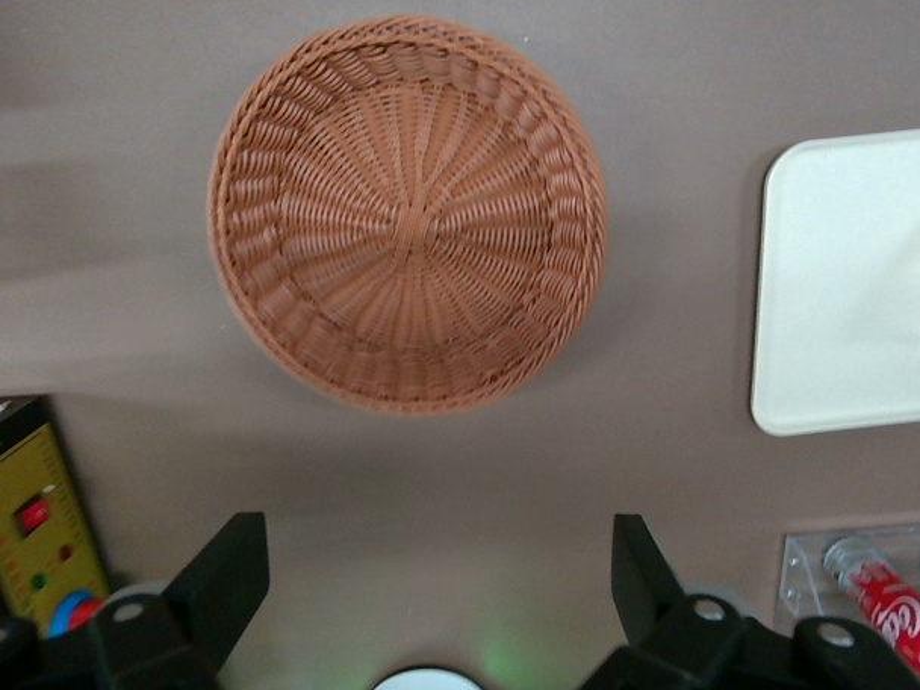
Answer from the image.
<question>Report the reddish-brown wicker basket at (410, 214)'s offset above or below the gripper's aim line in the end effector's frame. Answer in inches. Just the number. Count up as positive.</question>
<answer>3.8</answer>
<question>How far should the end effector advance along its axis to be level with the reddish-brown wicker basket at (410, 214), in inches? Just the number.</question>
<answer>12.7</answer>
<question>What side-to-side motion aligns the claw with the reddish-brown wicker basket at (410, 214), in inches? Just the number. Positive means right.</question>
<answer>-1.9</answer>
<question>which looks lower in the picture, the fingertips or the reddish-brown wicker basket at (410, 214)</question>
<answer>the fingertips</answer>
